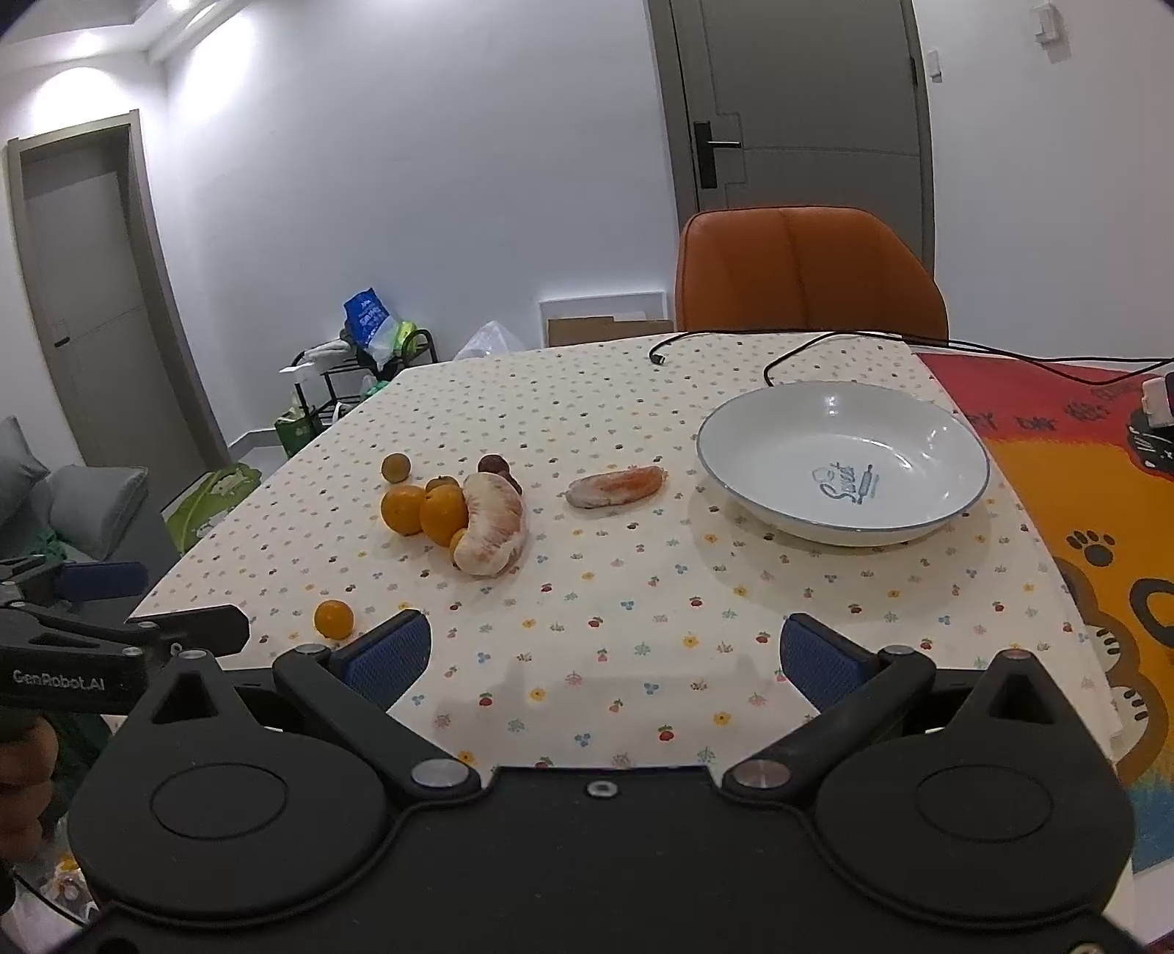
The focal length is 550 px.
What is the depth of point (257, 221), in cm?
189.2
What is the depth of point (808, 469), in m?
0.385
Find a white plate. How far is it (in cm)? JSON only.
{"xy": [833, 461], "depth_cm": 38.7}
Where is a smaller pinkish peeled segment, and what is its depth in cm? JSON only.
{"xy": [613, 488], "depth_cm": 38.2}
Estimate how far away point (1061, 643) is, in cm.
20.9
